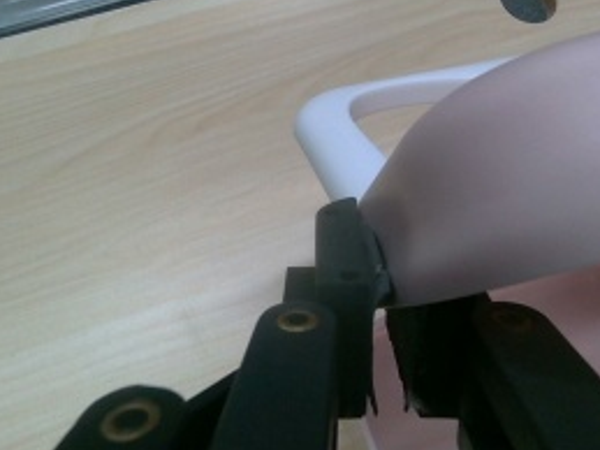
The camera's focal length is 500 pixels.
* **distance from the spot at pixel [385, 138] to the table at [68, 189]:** 22.0 centimeters.
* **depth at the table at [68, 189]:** 34.1 centimeters.
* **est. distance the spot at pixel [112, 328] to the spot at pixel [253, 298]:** 8.9 centimeters.
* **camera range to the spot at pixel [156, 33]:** 37.2 centimeters.
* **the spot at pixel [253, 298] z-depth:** 32.8 centimeters.
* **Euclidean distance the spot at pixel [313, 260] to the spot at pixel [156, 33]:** 20.5 centimeters.
